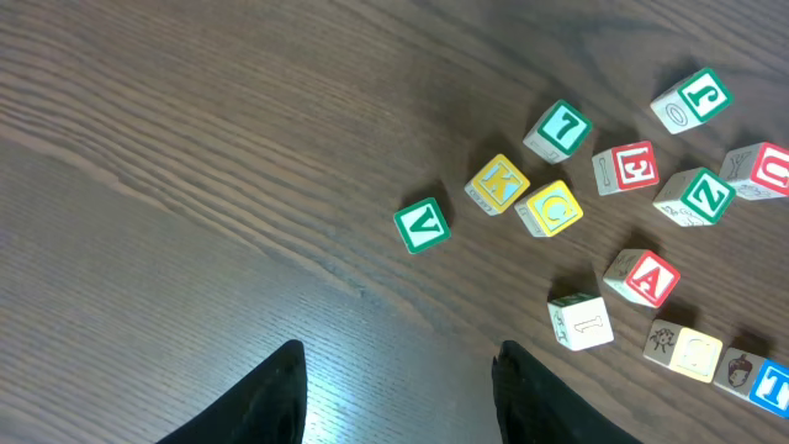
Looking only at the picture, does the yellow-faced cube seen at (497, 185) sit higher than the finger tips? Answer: Yes.
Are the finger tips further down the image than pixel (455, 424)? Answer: No.
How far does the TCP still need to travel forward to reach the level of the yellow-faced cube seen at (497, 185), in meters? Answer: Close to 0.184 meters.
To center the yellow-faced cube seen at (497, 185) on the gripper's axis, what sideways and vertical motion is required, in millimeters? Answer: Move the gripper 68 millimeters to the right and 25 millimeters down.
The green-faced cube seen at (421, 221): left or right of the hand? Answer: Going by the photo, right.
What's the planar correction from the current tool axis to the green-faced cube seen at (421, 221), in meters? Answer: The alignment correction needed for the green-faced cube seen at (421, 221) in gripper coordinates is 0.016 meters to the right and 0.046 meters down.
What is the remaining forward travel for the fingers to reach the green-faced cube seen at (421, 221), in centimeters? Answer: Approx. 17.1 centimeters.
